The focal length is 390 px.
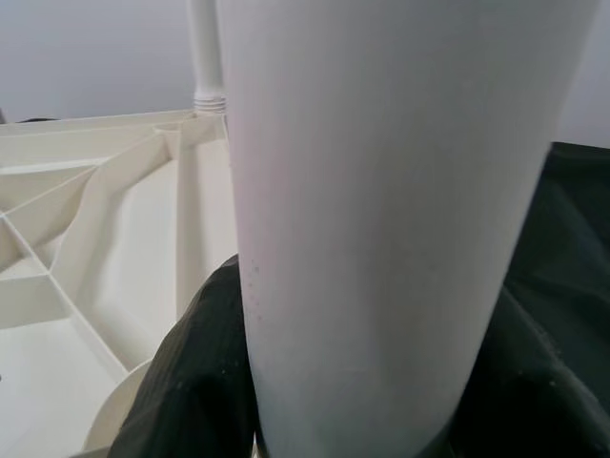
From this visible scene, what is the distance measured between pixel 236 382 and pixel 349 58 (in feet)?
0.152

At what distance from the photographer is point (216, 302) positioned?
0.064 metres

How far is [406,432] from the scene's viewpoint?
0.056 m

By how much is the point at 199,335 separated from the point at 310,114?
0.037m

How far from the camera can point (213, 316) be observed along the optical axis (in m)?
0.062

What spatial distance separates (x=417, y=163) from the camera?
48 mm

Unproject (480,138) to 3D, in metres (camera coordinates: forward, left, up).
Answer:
(0.047, -0.021, 0.010)

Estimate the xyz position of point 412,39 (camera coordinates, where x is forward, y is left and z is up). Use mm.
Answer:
(42, -12, 20)

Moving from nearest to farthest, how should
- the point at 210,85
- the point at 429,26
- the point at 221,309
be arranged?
the point at 429,26
the point at 221,309
the point at 210,85

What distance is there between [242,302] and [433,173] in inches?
1.46

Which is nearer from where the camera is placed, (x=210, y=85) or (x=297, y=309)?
(x=297, y=309)

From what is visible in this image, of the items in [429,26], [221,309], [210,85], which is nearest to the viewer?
[429,26]

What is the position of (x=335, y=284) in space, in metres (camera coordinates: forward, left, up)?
(0.050, -0.004, -0.008)

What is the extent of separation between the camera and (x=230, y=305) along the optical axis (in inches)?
2.51

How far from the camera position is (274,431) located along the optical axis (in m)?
0.061

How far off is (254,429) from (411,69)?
59 millimetres

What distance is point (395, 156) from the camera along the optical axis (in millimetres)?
48

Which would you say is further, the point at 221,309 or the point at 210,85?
the point at 210,85

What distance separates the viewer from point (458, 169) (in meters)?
0.049

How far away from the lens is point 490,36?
41mm

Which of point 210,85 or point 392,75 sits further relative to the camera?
point 210,85
